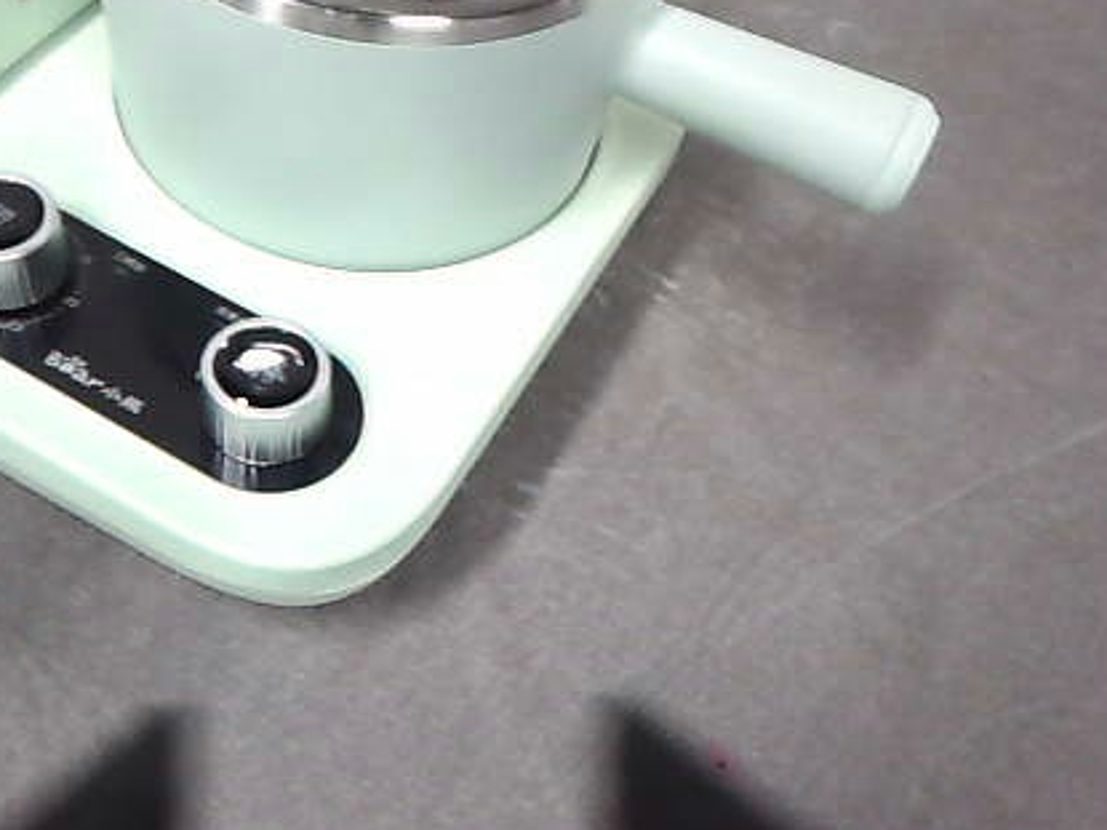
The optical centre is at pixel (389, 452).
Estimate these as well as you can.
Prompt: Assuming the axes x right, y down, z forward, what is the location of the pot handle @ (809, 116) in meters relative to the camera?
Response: 0.107, -0.086, 0.309

